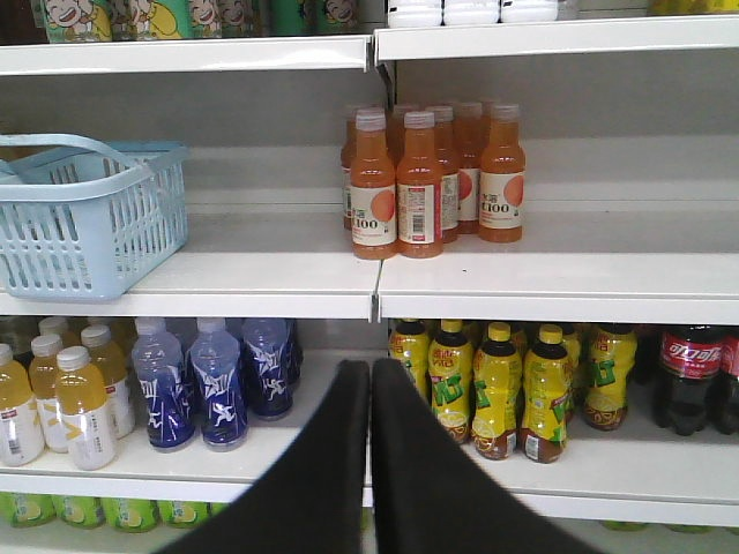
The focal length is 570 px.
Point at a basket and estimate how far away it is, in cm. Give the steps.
Pixel: (94, 216)
Edge pixels: (93, 140), (93, 299)
Apparent span = 299 − 140 = 159 px
True span ≈ 19.1 cm
Distance from the camera = focal length × true span ÷ apparent span = 570 × 19.1 ÷ 159 = 68.5 cm
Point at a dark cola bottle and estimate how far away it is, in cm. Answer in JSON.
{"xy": [691, 346], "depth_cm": 82.6}
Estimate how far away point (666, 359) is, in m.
0.856
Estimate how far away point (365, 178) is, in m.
0.766
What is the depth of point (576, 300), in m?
0.672
